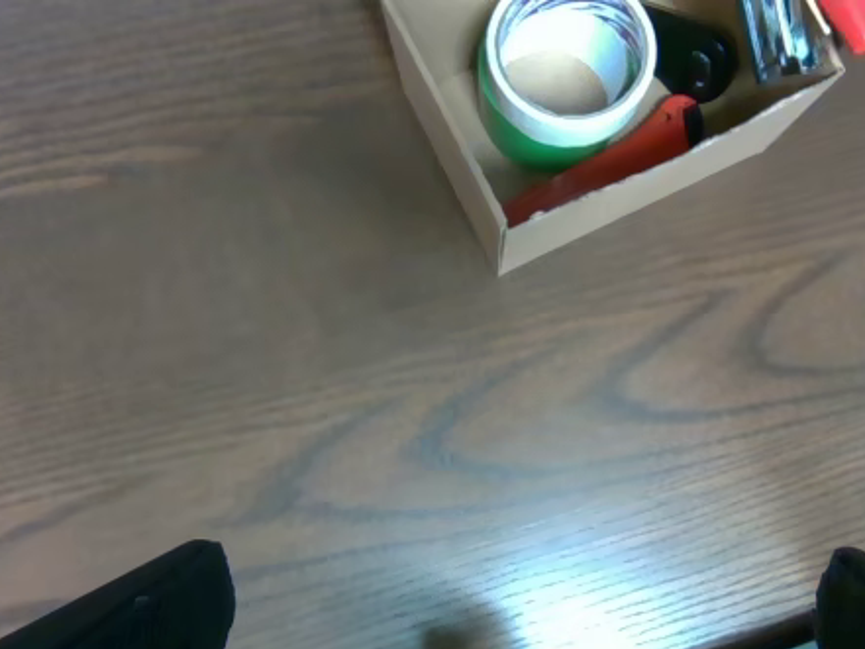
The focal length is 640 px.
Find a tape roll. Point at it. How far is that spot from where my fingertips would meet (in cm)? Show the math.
Where the fingertips would meet: at (514, 580), depth: about 9.5 cm
Tape roll: at (597, 30), depth: about 35.7 cm
Ahead = object depth - fingertip depth = 35.7 - 9.5 = 26.2 cm
Right of the fingertips: about 4.4 cm
Down from the fingertips: about -21.6 cm
Straight-line distance = sqrt(ahead^2 + right^2 + down^2) = sqrt(26.2^2 + 4.4^2 + (-21.6)^2) = 34.2 cm
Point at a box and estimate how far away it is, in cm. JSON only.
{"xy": [434, 28], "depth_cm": 36.8}
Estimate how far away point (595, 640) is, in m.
0.37
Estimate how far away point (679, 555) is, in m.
0.38
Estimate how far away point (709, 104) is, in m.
0.40
